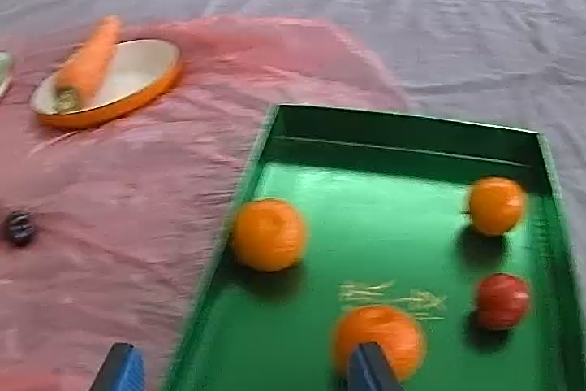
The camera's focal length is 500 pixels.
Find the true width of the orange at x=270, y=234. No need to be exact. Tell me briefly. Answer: Best guess: 45 millimetres.
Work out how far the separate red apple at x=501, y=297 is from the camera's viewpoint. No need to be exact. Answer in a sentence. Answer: It's about 251 millimetres away.
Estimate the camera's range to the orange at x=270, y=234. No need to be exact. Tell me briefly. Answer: Estimated at 294 millimetres.
